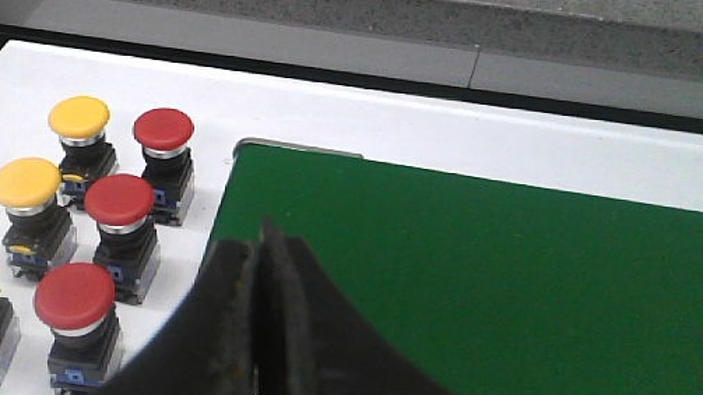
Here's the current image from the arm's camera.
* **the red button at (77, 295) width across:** 1.5 in
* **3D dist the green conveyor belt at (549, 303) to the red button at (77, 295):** 9.2 in
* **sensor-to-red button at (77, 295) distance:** 13.3 in
